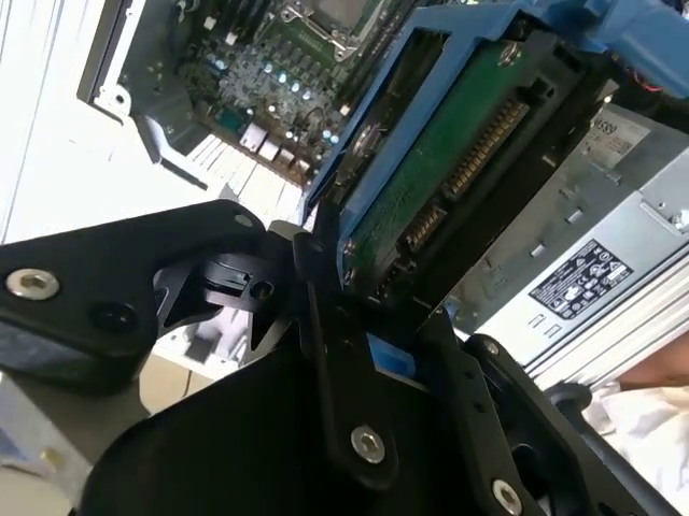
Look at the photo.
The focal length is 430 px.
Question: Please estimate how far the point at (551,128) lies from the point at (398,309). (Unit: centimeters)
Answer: around 5.4 cm

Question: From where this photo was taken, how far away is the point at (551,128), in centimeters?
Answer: around 8.7 cm

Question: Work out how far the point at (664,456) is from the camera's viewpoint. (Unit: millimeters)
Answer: around 754 mm

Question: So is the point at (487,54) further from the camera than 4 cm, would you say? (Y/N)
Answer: Y

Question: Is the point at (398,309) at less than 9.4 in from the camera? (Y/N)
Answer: Y

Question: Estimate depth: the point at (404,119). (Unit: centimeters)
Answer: around 12.6 cm

